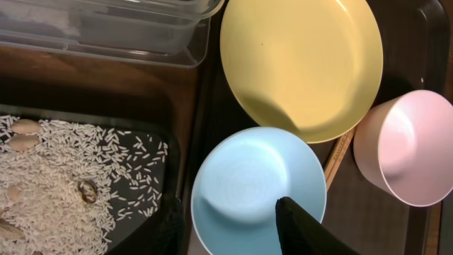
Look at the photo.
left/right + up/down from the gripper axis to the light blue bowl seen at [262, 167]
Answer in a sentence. The alignment correction needed for the light blue bowl seen at [262, 167] in the gripper's own frame is 3.6 centimeters to the right and 6.9 centimeters down.
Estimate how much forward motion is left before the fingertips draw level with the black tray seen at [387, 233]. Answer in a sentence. Measured along the approach axis, the fingertips are short of the black tray seen at [387, 233] by 12.5 centimeters.
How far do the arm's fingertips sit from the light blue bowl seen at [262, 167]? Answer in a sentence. Right now, the light blue bowl seen at [262, 167] is 14.7 centimeters from the gripper tips.
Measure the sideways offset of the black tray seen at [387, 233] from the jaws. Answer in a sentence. Centering the tool tip on the black tray seen at [387, 233] calls for a sideways translation of 19.8 centimeters to the right.
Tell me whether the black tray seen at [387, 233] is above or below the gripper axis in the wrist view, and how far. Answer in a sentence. In the gripper frame, the vertical correction needed to align with the black tray seen at [387, 233] is 16.9 centimeters down.
